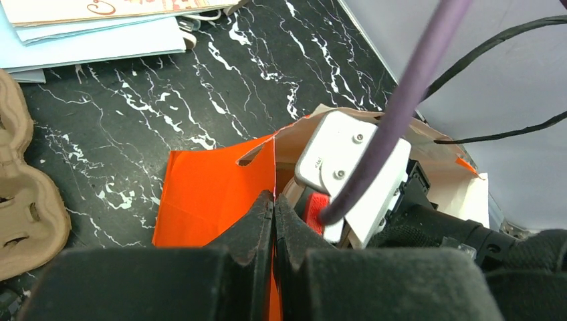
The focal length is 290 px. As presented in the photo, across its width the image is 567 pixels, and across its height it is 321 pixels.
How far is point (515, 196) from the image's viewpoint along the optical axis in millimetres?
655

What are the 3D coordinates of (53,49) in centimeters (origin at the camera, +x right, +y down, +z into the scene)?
(-25.3, -12.8, 32.0)

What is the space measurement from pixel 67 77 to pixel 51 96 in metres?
0.031

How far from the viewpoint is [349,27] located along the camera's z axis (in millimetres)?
576

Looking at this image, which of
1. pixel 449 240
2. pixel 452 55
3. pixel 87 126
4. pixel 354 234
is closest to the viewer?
pixel 354 234

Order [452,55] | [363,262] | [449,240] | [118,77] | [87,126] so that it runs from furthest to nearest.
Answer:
[452,55] > [118,77] > [87,126] > [449,240] > [363,262]

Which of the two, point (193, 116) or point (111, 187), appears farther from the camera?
point (193, 116)

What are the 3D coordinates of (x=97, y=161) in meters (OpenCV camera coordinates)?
(-0.226, -0.002, 0.359)

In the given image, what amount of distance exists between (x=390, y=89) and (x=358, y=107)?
10.5cm

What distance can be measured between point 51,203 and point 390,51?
0.630 meters

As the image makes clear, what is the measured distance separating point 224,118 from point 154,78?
0.112 m

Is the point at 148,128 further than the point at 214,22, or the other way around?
the point at 214,22

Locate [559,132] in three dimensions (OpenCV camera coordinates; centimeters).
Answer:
(50.6, -5.5, 51.4)

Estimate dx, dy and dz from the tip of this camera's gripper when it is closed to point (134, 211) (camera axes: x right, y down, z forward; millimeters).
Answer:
(-182, 44, 218)

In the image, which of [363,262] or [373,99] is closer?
[363,262]

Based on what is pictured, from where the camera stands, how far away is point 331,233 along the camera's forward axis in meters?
0.119

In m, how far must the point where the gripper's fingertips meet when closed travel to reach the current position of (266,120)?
0.330

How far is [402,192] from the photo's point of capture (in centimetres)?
18.0

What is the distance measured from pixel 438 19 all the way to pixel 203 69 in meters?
0.411

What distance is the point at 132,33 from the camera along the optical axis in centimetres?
35.8

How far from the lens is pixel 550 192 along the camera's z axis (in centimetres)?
59.5

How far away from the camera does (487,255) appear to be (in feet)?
0.489

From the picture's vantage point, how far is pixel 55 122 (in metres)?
0.346

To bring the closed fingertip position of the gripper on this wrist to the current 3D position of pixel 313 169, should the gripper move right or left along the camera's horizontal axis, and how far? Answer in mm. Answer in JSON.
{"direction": "right", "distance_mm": 19}

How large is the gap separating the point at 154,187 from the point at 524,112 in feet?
2.129

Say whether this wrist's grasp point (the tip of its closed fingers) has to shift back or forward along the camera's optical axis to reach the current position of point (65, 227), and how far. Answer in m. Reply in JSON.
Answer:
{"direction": "forward", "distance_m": 0.142}

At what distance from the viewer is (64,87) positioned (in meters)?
0.355
